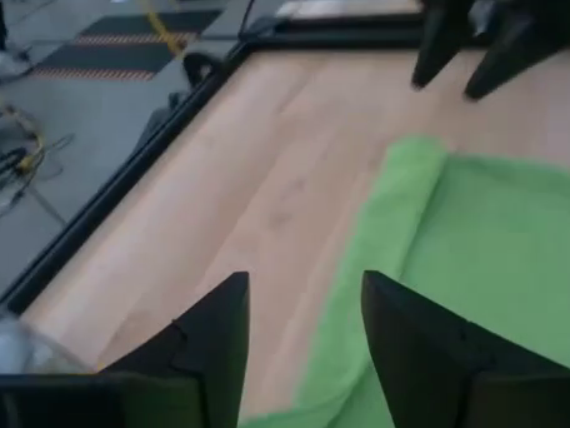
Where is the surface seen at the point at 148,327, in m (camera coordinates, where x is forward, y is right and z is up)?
(0.337, -0.116, -0.096)

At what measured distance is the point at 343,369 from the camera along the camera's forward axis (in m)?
0.277

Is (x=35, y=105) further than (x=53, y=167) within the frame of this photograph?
Yes

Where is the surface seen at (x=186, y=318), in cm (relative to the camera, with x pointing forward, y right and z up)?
(7.6, -1.9, -2.0)

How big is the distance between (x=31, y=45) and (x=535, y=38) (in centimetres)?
479.7

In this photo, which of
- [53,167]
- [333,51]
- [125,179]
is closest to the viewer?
[125,179]

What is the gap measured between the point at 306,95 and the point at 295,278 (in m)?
0.281

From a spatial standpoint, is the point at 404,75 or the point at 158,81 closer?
the point at 404,75

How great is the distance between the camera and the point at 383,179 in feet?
1.280

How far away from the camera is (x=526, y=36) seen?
0.877 ft

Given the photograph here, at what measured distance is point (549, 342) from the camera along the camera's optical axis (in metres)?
0.261

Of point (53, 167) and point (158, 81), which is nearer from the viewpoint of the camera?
point (53, 167)

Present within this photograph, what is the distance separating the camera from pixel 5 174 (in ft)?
7.737

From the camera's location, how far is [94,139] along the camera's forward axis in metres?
2.394

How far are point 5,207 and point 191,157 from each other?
2160 millimetres

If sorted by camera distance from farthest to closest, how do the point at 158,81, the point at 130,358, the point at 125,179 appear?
the point at 158,81, the point at 125,179, the point at 130,358

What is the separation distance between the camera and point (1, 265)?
1.815 meters

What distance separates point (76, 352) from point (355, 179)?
0.975 feet

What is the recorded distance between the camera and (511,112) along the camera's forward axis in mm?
419

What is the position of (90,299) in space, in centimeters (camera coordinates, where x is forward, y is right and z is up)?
(37.2, -18.3, -8.1)

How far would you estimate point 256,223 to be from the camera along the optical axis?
0.391m

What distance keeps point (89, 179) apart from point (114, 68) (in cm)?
133.6

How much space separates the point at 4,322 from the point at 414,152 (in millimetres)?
373
